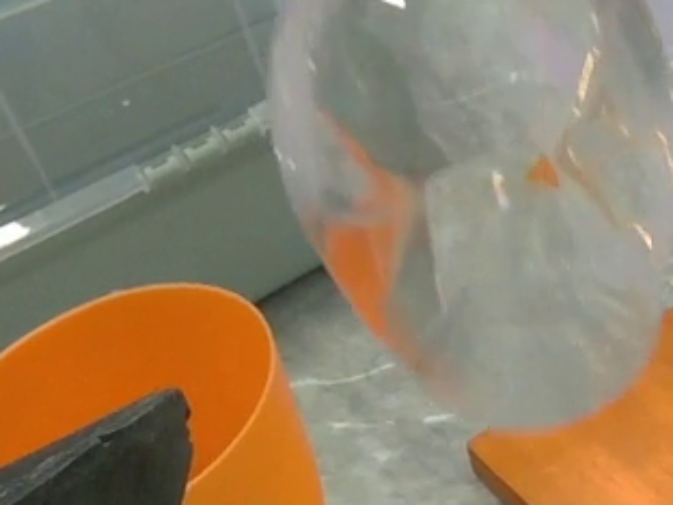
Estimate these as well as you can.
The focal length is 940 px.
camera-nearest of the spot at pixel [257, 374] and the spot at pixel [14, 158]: spot at pixel [257, 374]
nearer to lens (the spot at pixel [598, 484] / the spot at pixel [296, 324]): spot at pixel [598, 484]
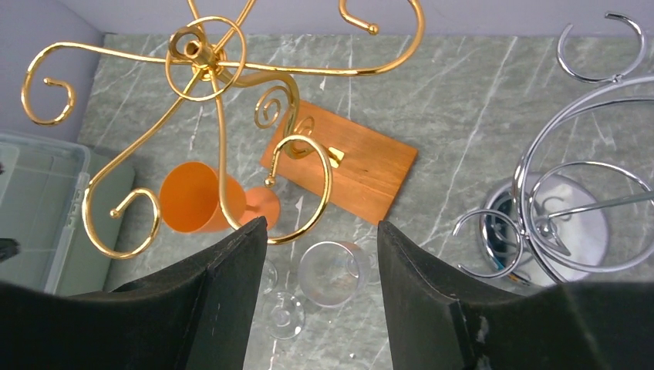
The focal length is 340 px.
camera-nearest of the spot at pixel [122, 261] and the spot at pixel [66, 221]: spot at pixel [66, 221]
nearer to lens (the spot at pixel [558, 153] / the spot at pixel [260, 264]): spot at pixel [260, 264]
